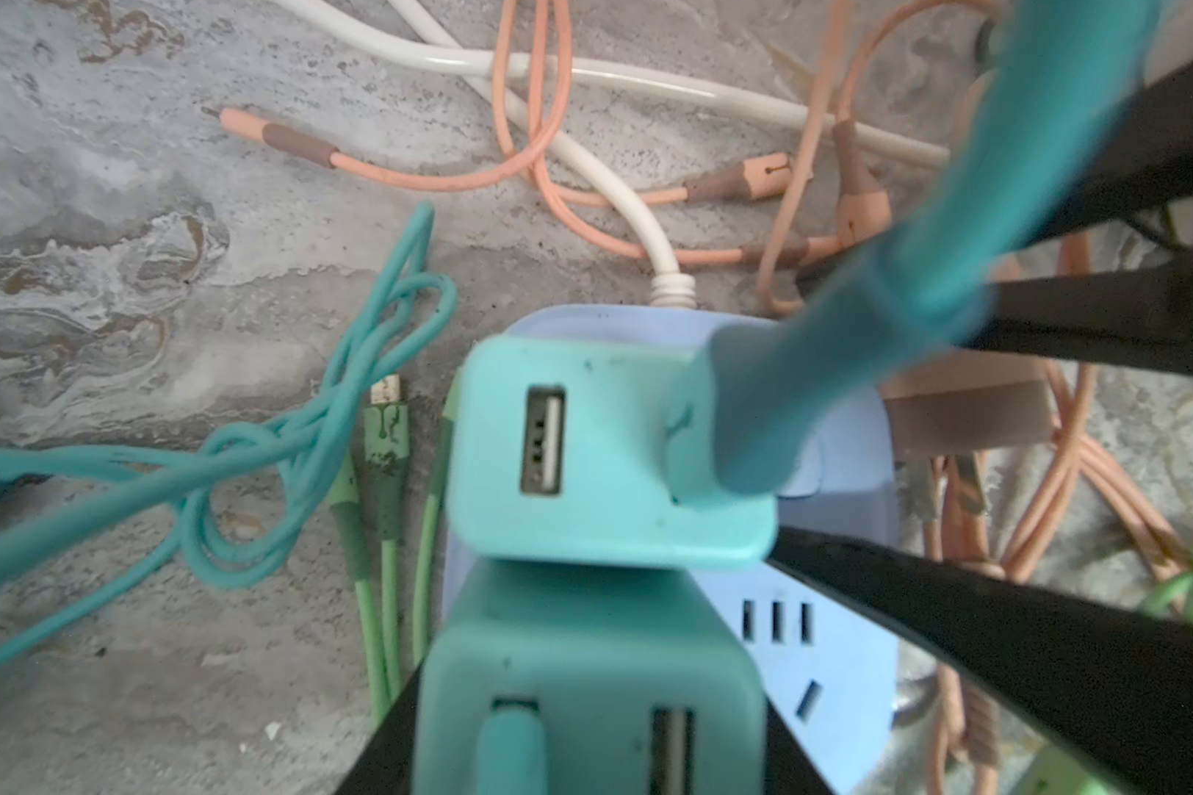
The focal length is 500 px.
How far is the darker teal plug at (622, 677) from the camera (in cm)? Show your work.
Physical span ≈ 3.9 cm
Edges: (420, 677), (759, 677)
Span in the image = 759 - 420 = 339 px
Distance = focal length * physical span / span in the image = 500 * 3.9 / 339 = 5.8 cm
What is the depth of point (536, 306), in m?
0.140
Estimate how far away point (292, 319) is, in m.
0.135
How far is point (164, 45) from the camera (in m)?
0.141
